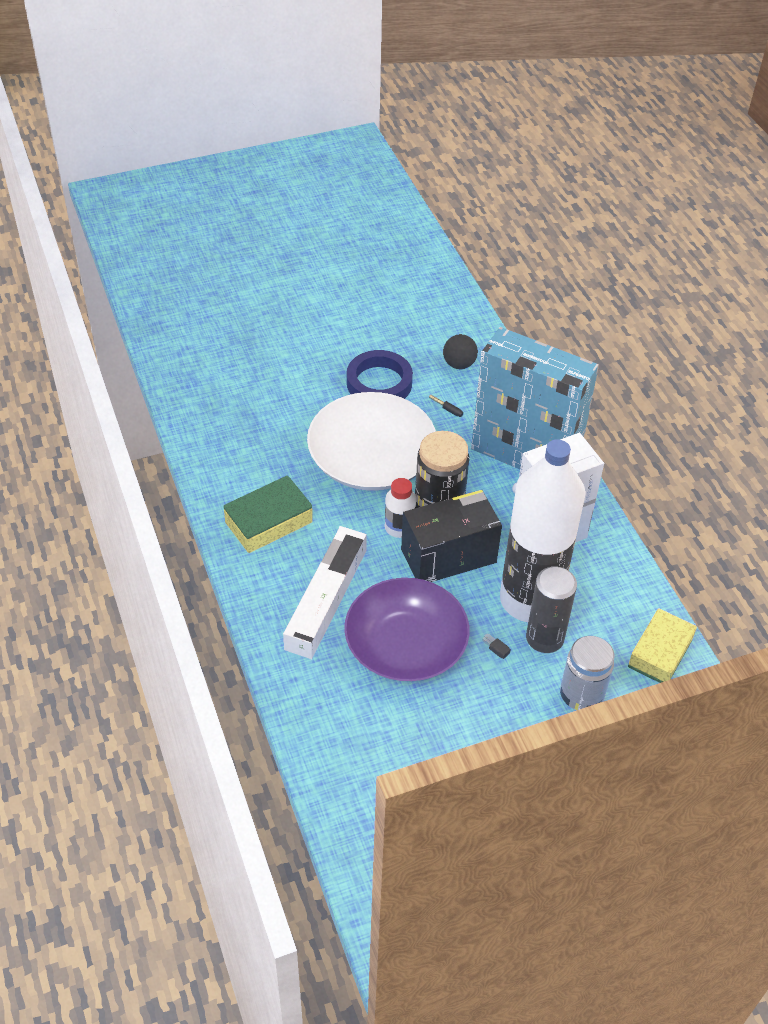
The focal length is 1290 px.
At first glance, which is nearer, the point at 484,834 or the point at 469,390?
the point at 484,834

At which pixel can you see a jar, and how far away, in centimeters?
(587, 672), 163.5 centimeters

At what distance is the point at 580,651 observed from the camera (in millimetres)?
1648

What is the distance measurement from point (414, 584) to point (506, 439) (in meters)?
0.293

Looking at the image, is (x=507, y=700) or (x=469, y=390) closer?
(x=507, y=700)

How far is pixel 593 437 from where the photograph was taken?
310.0 centimetres

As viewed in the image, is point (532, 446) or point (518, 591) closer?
point (518, 591)

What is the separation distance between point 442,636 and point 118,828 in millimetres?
973

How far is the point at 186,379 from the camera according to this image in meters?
2.088

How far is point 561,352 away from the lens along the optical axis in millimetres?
1844

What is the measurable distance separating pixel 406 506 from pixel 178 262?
72.8cm

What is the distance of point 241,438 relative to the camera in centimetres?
200.8

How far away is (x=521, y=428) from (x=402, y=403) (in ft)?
0.666

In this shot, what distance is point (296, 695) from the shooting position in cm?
171.4

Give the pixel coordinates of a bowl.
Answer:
[368, 439]

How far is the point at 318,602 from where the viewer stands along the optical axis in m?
1.761

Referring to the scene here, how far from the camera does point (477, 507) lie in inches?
71.44

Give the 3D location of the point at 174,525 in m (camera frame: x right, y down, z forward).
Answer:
(-0.470, 0.030, 2.898)

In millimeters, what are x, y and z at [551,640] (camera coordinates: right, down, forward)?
(225, 173, 1736)
